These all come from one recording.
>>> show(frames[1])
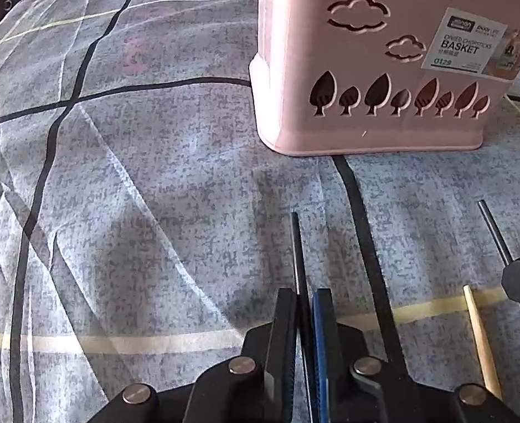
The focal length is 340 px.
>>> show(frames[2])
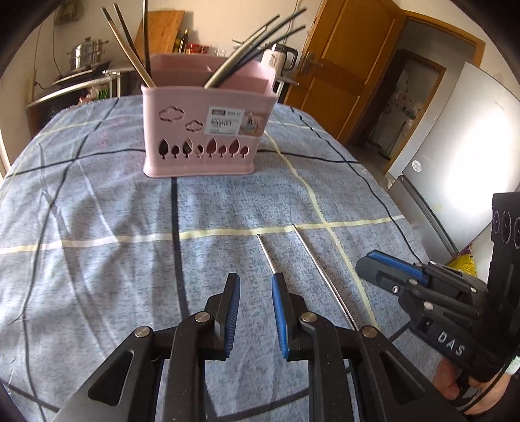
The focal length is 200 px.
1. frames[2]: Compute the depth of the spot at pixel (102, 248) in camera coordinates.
Depth: 13.7 centimeters.
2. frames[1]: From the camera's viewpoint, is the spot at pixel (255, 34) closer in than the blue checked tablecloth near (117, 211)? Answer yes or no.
no
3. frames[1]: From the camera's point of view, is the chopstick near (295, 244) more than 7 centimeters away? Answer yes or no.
yes
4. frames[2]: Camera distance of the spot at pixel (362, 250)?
Looks like 22.4 centimeters.
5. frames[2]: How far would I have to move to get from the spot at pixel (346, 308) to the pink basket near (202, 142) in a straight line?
That's roughly 23.0 centimeters.
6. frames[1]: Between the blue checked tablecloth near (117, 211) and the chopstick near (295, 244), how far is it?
Just about 8.3 centimeters.
